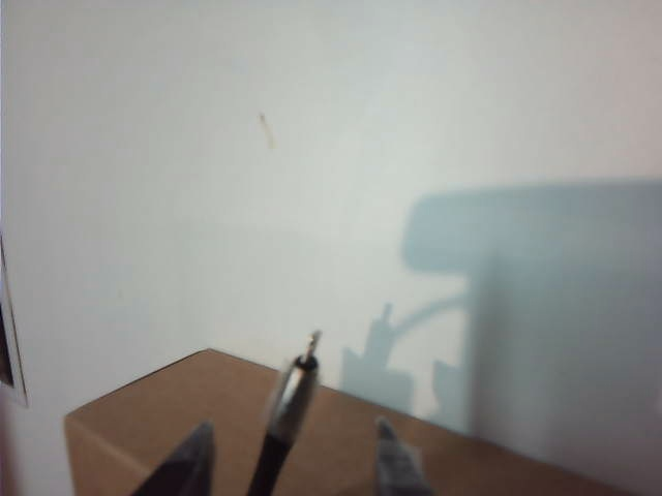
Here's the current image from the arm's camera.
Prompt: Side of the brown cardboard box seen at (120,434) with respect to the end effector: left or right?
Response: Left

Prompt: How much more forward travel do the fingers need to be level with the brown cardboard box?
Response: 4.1 centimetres

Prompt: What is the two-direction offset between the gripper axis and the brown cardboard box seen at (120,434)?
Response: Left 6.3 centimetres / down 4.9 centimetres

